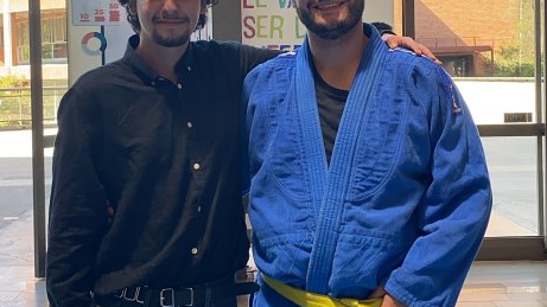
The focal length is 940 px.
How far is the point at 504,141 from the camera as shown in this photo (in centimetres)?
720

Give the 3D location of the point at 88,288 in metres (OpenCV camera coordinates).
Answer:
(-0.41, 0.30, 2.12)

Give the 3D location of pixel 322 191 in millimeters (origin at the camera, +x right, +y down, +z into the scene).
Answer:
(98, 76, 1894)

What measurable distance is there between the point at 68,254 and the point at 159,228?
0.21 metres

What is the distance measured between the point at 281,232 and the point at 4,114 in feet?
66.3

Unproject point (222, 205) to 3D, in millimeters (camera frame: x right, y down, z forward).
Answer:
(-116, 119, 2160)

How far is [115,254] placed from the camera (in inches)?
83.7

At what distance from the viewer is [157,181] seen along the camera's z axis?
2123 mm

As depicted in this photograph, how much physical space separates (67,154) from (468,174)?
34.4 inches

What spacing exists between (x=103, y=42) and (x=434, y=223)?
15.9 feet

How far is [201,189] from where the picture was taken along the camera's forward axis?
6.99ft

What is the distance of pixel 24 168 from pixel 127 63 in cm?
1435

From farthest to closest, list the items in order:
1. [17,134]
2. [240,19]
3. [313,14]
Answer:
[17,134]
[240,19]
[313,14]

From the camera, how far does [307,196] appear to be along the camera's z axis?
6.25 feet

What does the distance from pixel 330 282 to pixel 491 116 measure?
558 centimetres

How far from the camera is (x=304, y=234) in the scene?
6.19ft

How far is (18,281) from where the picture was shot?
22.6 feet

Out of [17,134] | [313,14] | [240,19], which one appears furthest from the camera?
[17,134]

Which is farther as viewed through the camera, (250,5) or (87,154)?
(250,5)

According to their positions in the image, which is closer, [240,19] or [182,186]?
[182,186]

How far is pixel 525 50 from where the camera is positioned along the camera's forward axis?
718 cm

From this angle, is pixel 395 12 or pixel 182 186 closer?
pixel 182 186

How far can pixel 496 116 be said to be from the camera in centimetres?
719
